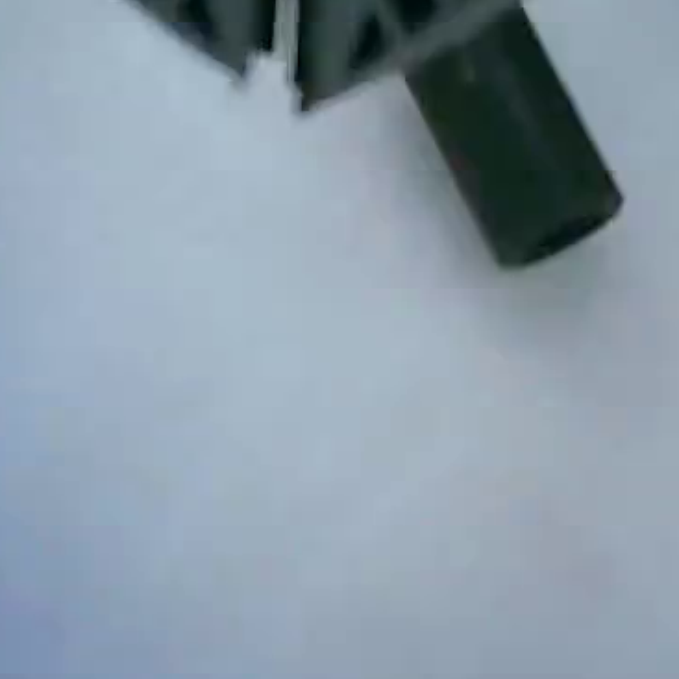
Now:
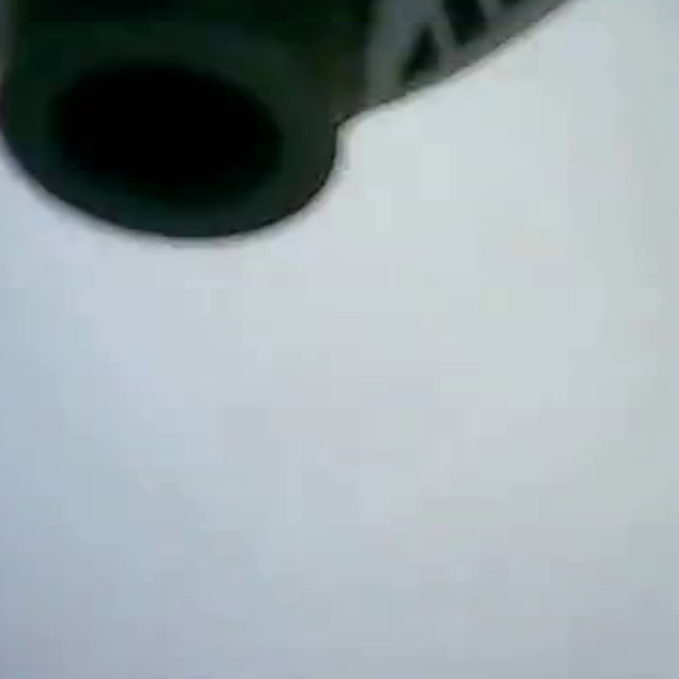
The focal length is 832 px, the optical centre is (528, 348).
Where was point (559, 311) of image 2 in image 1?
[504, 442]
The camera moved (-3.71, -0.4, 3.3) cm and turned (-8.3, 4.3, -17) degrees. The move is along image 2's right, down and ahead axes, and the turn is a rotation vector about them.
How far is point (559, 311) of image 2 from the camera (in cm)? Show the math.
Match in image 1: (504, 442)
Lens distortion: small
With the camera's turn undone = (504, 442) rotated by (8.3, -4.3, 17) degrees = (434, 303)
Disparity in x = 434 - 559 = -125 px
Pixels from centre = 434 - 528 = -94 px
Depth = (focal length * move right - pixels from centre * move ahead) / disparity = (832 * (-3.71) - (-94) * 3.3) / (-125) = (-3086.72 - (-310.2)) / (-125) = -2776.52 / (-125) = 22.2 cm
